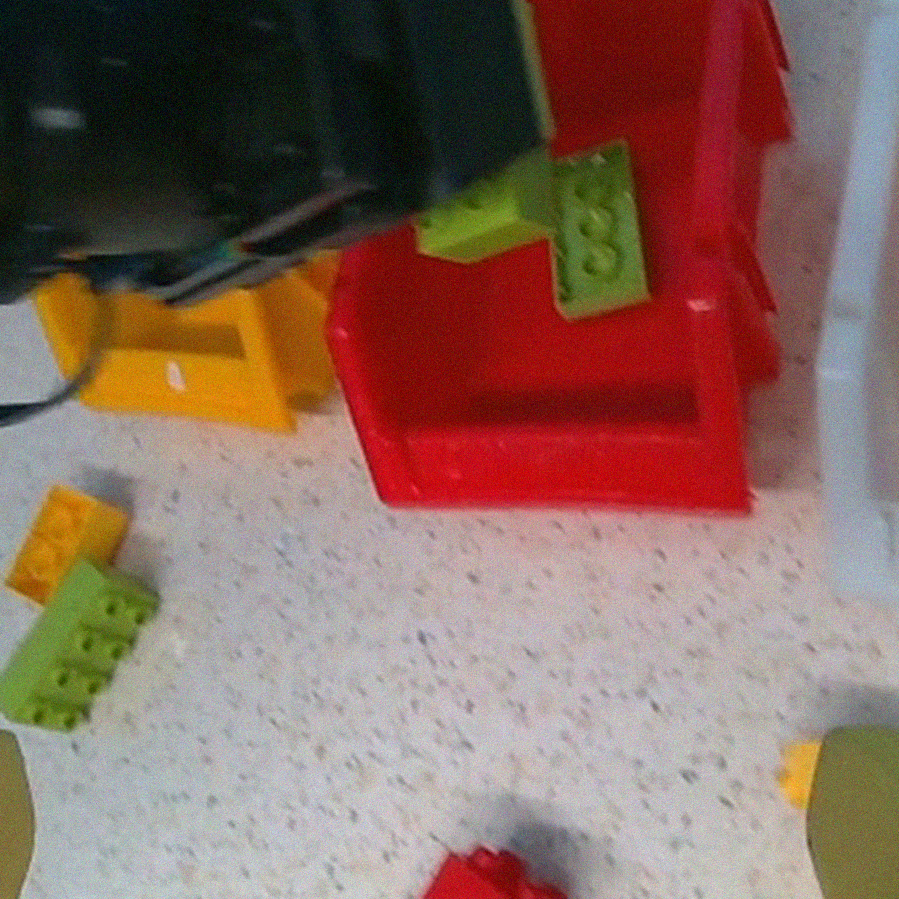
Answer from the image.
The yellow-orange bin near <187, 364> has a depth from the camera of 397 millimetres.
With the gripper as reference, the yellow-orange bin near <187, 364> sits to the left.
